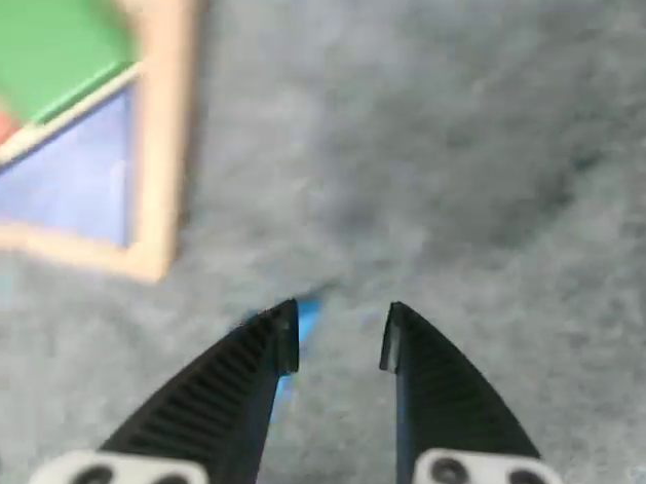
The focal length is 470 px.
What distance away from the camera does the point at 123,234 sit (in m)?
0.129

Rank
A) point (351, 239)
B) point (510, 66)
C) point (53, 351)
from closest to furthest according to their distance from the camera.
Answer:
1. point (510, 66)
2. point (351, 239)
3. point (53, 351)

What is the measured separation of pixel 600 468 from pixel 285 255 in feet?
0.483

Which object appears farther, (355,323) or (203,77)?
(355,323)

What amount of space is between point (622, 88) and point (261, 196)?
0.318 feet

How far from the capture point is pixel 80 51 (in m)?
0.106

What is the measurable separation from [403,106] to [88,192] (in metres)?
0.085

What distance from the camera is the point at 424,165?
12.8 cm

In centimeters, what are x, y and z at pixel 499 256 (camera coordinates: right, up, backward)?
(5.2, -0.4, -13.9)

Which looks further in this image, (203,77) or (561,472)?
(561,472)

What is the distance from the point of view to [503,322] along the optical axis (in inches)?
5.89

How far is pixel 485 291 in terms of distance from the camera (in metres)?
0.145

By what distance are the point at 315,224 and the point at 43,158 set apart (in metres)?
0.074

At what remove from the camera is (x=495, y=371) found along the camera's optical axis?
159 mm

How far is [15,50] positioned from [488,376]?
0.540 ft

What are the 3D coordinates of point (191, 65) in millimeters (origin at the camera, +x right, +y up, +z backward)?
(-31, 42, -111)

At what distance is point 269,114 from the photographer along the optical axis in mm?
123

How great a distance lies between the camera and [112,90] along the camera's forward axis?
0.111 m

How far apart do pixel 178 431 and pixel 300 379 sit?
0.281 ft

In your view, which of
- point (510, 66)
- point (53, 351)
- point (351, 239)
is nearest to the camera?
point (510, 66)

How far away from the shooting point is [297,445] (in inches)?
7.08

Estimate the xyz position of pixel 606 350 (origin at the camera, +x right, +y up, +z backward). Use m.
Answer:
(0.092, -0.035, -0.153)
